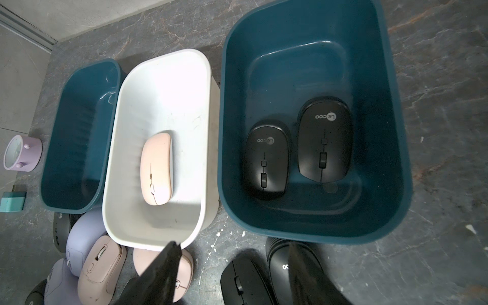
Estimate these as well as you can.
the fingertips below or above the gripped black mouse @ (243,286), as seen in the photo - above
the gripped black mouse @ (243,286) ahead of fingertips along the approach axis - 5 cm
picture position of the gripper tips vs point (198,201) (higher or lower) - lower
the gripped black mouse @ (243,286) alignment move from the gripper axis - 1 cm to the right / 13 cm down
